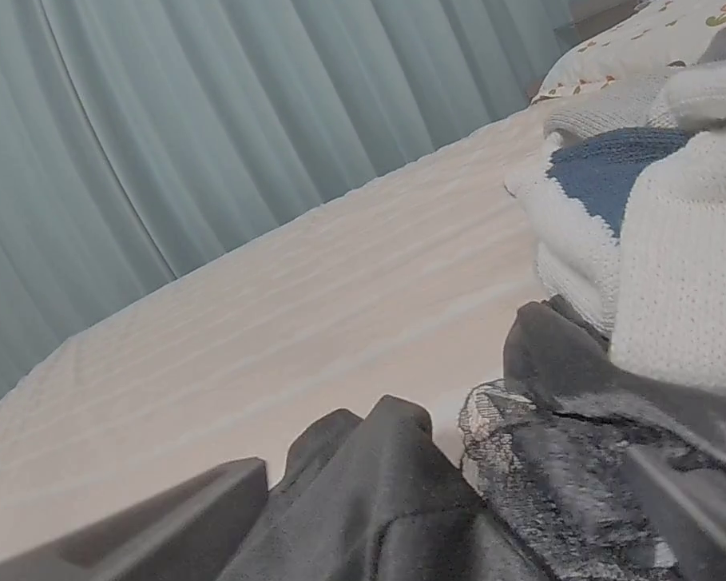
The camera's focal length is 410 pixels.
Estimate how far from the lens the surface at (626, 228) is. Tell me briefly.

About 0.097 meters from the camera.

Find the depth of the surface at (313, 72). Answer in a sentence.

The camera is 1.200 meters from the surface at (313, 72).

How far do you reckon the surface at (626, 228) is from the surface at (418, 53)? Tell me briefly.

~1.303 meters

